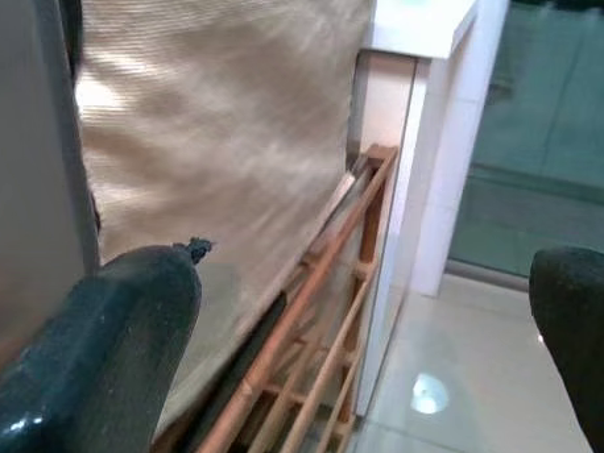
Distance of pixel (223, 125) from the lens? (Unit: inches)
10 inches.
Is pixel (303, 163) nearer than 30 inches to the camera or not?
Yes.
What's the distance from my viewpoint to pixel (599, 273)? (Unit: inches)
3 inches.
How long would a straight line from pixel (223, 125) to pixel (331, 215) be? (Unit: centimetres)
25 centimetres.
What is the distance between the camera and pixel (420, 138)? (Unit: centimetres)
72 centimetres.
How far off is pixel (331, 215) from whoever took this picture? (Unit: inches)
20 inches.
